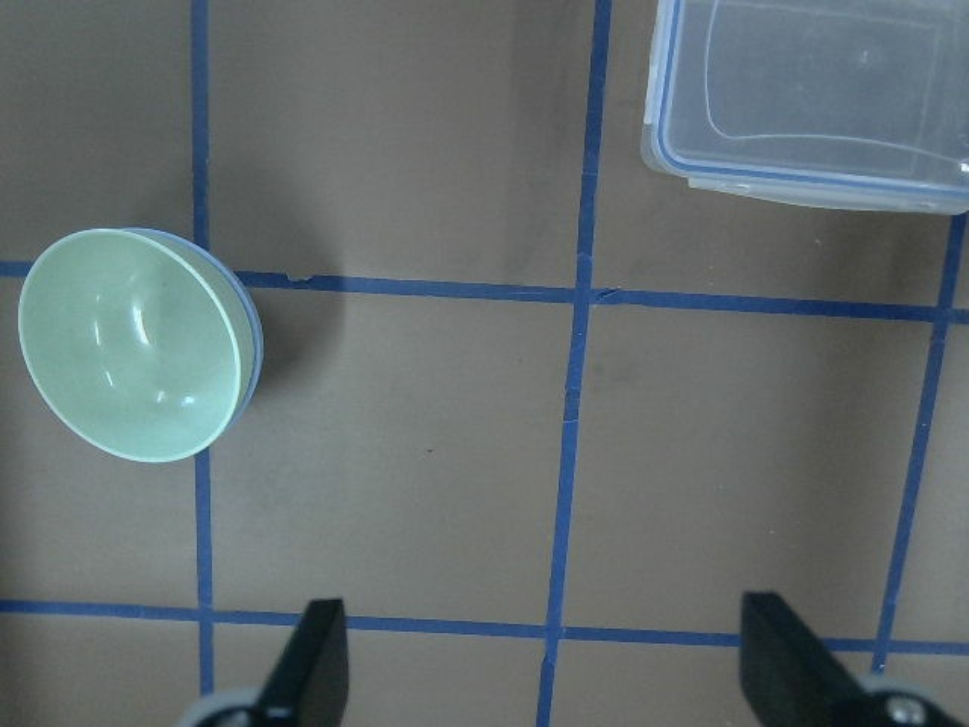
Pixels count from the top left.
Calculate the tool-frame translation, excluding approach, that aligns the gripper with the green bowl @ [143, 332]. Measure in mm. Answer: 233 mm left, 45 mm up
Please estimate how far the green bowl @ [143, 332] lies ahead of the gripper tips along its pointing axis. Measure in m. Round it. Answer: About 0.30 m
